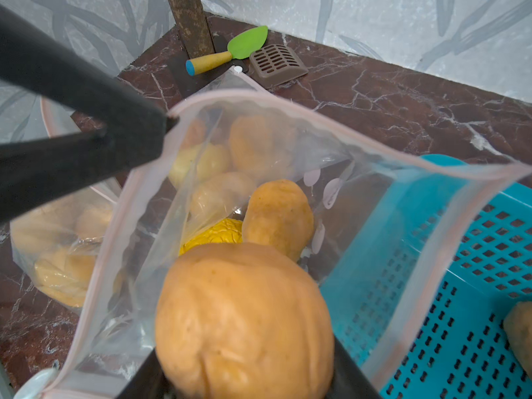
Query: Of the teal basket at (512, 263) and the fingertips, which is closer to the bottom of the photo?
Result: the fingertips
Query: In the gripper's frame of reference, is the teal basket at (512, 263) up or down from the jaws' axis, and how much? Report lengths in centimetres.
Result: 5.4 down
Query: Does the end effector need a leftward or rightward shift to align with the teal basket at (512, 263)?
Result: right
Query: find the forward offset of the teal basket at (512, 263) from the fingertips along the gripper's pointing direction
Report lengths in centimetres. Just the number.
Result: 10.2
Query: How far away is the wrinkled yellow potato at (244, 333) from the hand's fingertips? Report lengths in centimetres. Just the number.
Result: 4.6
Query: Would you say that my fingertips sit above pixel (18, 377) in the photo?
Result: yes
